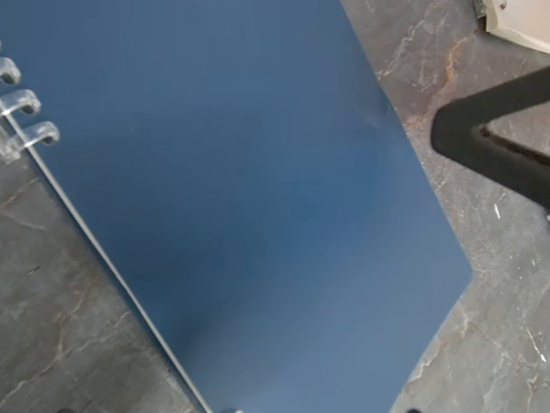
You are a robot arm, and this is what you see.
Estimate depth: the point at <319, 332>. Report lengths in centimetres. ~16.1 centimetres.
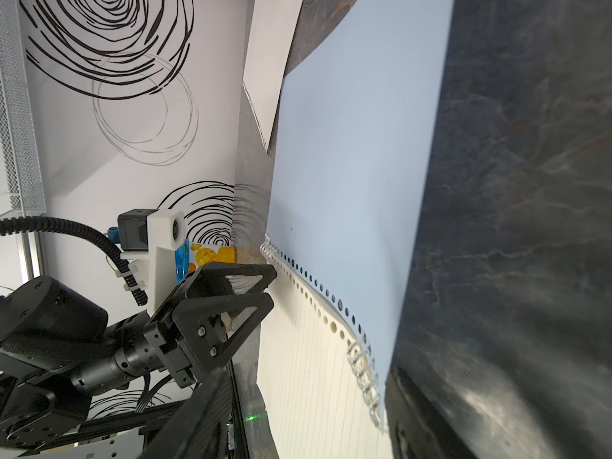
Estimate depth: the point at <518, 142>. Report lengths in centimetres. ~8.5 centimetres.
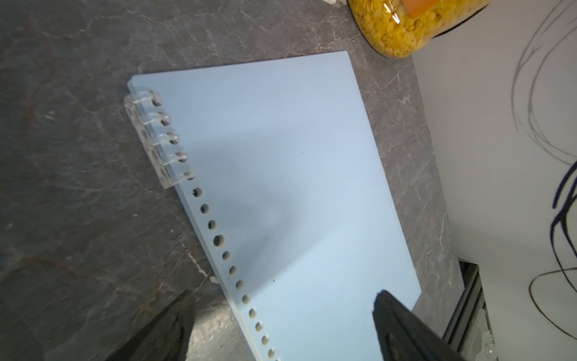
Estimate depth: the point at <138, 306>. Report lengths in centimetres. ~9.8 centimetres.
